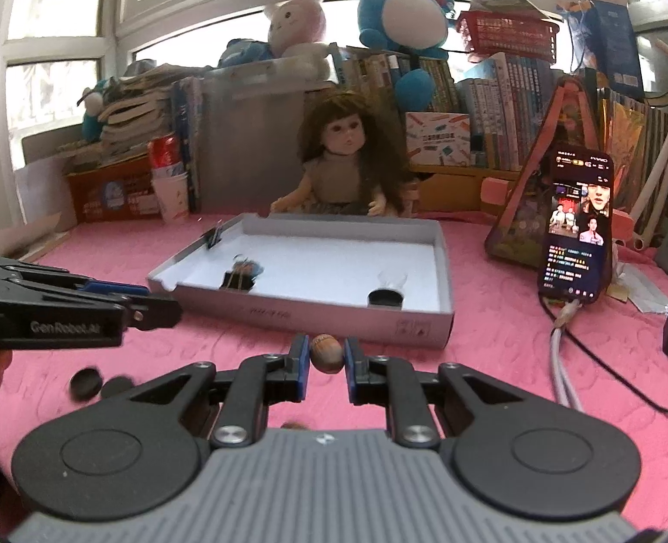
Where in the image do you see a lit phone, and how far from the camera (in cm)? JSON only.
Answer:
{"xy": [578, 227], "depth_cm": 27.5}

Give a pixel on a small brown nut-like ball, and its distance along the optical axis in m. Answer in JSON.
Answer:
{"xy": [326, 353], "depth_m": 0.139}

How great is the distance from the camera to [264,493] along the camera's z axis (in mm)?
41

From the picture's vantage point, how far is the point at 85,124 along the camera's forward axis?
1.946ft

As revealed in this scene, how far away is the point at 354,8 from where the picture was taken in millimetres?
584

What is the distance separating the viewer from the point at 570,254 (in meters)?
0.283

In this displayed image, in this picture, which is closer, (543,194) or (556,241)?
(556,241)

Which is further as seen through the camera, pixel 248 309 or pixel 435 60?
pixel 435 60

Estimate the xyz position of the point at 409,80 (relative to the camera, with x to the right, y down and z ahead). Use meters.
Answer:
(0.137, -0.340, 0.490)

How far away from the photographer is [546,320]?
27.0 cm

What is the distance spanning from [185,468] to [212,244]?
0.405 metres

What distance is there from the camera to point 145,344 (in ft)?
0.843

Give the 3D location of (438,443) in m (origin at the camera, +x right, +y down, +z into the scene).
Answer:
(0.021, 0.034, 0.055)

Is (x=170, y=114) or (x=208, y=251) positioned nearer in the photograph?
(x=208, y=251)

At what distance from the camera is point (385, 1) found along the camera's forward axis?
44.6 cm

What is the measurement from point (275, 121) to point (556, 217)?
50.5cm

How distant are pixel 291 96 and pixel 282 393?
0.584 metres

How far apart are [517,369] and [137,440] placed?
0.255m

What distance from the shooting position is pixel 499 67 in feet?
1.456
